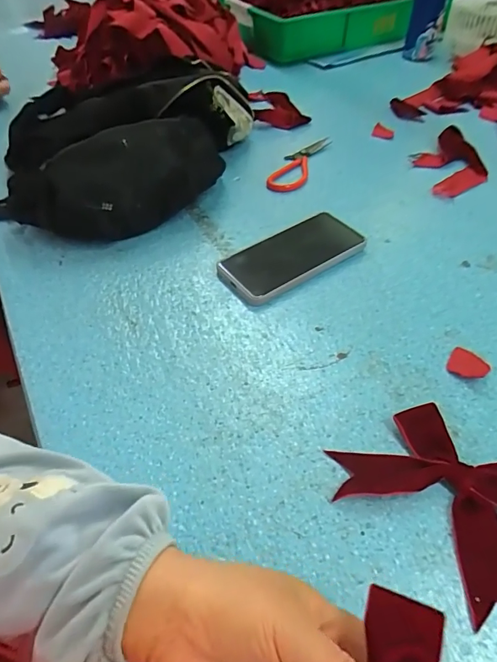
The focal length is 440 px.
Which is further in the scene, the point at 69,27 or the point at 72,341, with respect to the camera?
the point at 69,27

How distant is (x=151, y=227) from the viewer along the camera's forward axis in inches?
21.68

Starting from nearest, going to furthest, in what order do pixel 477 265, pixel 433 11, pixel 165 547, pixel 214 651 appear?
pixel 214 651 < pixel 165 547 < pixel 477 265 < pixel 433 11

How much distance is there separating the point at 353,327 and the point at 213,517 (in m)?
0.221

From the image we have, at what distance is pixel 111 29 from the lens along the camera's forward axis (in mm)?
704

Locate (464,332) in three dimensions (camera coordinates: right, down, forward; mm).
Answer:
(210, 2, 430)

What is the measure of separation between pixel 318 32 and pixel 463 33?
29.7cm

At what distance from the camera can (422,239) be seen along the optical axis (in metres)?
0.523

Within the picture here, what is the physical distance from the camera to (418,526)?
0.313m

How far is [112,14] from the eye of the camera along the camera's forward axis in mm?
724

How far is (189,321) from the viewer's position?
17.53 inches

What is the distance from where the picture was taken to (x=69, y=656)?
208 mm

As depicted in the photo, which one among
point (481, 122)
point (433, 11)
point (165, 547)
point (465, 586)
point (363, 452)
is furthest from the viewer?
point (433, 11)

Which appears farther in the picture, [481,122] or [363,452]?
[481,122]

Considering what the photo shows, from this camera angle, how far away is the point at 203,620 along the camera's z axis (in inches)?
8.14

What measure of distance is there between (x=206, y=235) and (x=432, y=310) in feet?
0.888

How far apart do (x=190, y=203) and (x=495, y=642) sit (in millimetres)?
498

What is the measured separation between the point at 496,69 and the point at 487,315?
56.7 cm

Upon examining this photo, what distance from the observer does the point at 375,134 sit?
0.698 m

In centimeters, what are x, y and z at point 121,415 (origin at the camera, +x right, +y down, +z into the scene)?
(-10.8, 7.2, 37.6)

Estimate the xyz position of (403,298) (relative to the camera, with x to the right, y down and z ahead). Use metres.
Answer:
(0.162, -0.034, 0.463)

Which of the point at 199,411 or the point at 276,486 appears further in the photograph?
the point at 199,411

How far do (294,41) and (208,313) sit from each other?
2.349 feet
